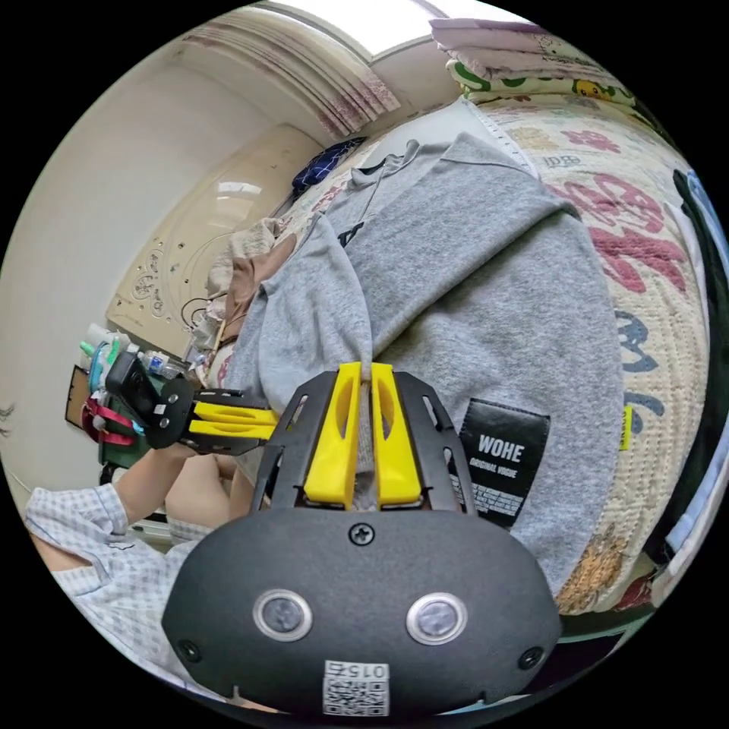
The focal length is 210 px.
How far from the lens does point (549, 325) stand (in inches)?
4.75

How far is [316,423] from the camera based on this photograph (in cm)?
8.2

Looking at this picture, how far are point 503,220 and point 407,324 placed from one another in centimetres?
15.0

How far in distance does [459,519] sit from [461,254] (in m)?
0.21

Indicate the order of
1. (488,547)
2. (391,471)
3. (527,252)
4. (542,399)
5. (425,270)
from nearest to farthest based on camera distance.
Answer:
1. (488,547)
2. (391,471)
3. (542,399)
4. (527,252)
5. (425,270)

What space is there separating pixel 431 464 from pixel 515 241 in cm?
21.8

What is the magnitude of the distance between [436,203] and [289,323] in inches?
11.20

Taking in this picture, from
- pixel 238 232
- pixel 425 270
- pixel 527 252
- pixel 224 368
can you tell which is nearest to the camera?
pixel 527 252

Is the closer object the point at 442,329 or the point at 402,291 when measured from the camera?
the point at 442,329

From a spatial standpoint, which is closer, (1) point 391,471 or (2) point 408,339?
(1) point 391,471

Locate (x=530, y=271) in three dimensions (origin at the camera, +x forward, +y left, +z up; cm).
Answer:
(14.0, -14.5, 8.6)

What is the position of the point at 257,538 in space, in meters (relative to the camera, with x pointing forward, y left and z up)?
(0.041, 0.027, -0.042)

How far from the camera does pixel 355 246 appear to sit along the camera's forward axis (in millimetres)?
309

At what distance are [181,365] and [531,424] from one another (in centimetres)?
130.5

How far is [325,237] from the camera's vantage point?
1.306ft

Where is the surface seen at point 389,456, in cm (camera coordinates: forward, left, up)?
(7.1, -1.0, -2.9)

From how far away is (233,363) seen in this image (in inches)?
18.72

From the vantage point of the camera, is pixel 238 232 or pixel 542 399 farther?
pixel 238 232

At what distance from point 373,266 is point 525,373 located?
0.21 m

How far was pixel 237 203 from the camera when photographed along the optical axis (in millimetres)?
1020

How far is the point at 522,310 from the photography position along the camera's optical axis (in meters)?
0.14

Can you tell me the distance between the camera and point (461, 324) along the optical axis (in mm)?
167

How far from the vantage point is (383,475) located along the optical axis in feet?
0.21
